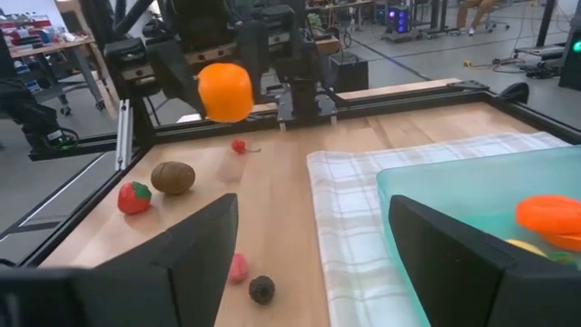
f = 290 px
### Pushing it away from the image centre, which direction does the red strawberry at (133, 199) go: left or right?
left

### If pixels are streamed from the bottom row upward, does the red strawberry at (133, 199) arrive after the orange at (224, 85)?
no

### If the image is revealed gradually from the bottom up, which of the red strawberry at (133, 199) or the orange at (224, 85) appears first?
the red strawberry

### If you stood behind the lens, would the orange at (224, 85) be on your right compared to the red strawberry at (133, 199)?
yes

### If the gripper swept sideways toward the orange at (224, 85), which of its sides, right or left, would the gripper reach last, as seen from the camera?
left

